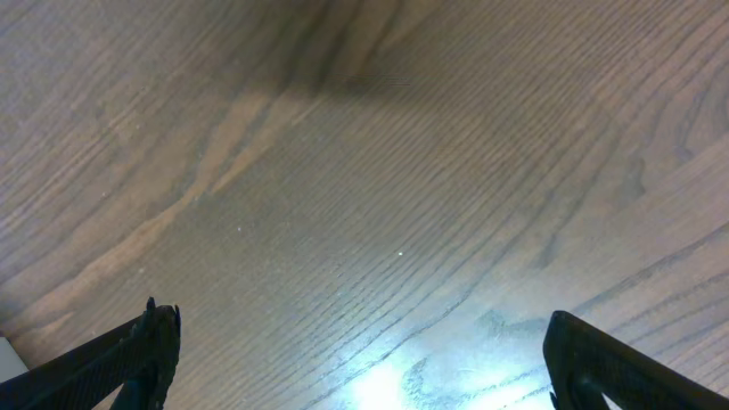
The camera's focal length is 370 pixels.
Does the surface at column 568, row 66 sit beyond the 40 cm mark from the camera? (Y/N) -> N.
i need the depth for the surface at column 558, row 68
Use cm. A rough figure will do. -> Roughly 24 cm.
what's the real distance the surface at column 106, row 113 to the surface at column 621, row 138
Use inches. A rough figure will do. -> Roughly 14 in.
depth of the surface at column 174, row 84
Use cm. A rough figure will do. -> Roughly 26 cm.
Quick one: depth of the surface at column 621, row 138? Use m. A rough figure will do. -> Roughly 0.24 m.
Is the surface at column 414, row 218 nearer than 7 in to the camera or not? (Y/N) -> N.
